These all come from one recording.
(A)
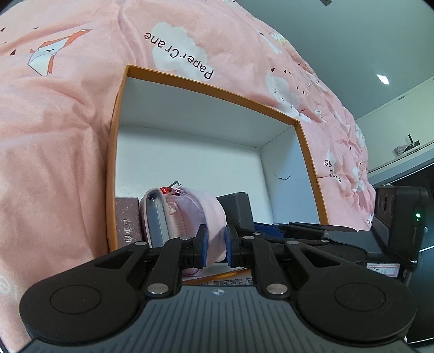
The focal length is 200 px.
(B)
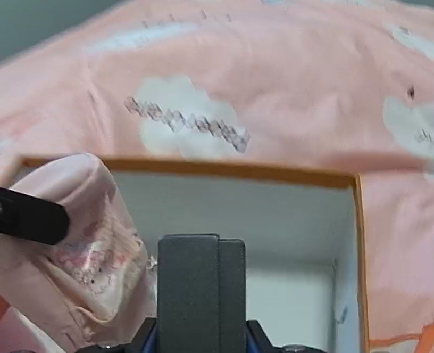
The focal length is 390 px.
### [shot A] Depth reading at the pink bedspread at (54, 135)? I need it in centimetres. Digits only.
15.2

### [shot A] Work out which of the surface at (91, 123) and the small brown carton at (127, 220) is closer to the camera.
small brown carton at (127, 220)

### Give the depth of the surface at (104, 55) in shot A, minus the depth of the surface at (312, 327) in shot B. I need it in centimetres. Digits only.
-8.8

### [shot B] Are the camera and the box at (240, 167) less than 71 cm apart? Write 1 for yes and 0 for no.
1

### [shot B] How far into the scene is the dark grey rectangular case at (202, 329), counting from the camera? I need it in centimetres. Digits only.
12.1

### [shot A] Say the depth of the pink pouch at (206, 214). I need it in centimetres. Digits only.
14.9

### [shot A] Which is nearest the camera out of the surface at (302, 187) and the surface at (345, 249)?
surface at (345, 249)

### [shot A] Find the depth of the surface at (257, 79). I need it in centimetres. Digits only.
45.0

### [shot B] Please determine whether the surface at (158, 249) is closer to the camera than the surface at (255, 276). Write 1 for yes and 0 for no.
1

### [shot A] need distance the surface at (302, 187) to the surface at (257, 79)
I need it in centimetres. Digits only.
29.8

